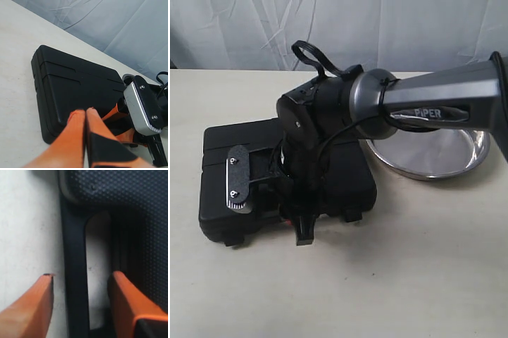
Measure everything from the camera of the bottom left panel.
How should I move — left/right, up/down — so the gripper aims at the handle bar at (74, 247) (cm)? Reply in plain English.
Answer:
Shift 0.5 centimeters to the left and 2.5 centimeters up.
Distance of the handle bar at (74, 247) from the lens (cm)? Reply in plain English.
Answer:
Depth: 11.5 centimeters.
